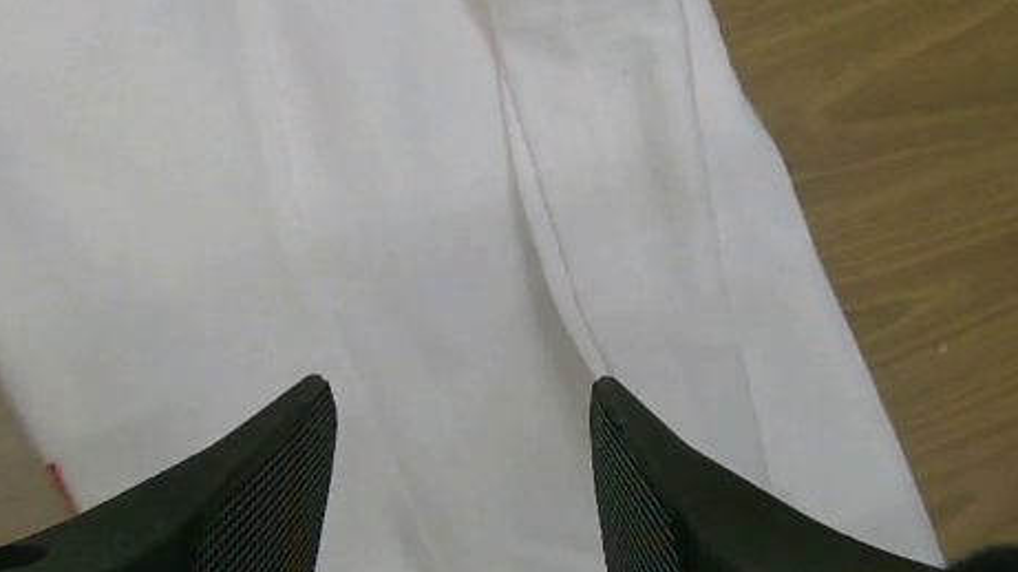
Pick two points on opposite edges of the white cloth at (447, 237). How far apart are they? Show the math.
Real size ~ 23.4 cm
Edge pixels: (16, 403), (756, 119)
Size in the image = sqrt((756 - 16)**2 + (403 - 119)**2) = 793 px
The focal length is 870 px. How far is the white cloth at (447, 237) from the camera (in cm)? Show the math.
Distance from the camera = focal length * real size / size in the image = 870 * 23.4 / 793 = 25.7 cm
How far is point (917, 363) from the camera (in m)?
0.29
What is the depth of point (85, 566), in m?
0.07
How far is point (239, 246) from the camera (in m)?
0.24
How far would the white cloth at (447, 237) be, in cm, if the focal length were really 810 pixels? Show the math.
Distance from the camera = focal length * real size / size in the image = 810 * 23.4 / 793 = 23.9 cm
